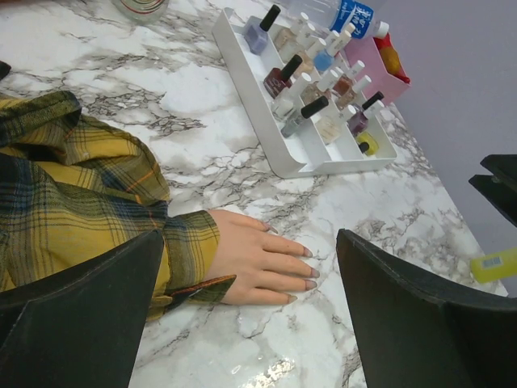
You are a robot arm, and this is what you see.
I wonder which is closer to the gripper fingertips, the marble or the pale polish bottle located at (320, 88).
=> The marble
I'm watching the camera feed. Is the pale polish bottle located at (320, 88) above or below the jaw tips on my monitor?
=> Above
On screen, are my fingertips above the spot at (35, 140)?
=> No
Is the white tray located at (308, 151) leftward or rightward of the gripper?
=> Right
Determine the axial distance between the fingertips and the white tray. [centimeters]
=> Around 25.7 cm
